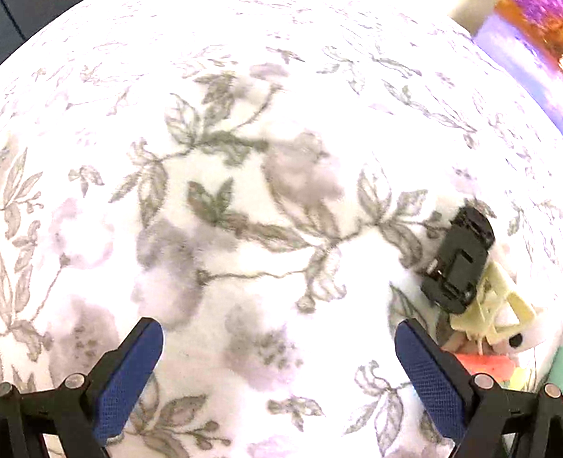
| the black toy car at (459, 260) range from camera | 14.5 centimeters |
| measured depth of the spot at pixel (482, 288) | 14.1 centimeters |
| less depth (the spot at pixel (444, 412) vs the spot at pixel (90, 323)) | the spot at pixel (444, 412) |
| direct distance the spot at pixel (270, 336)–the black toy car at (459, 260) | 11.9 centimeters |
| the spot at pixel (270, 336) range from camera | 14.9 centimeters |
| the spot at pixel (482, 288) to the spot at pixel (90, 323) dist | 24.3 centimeters |
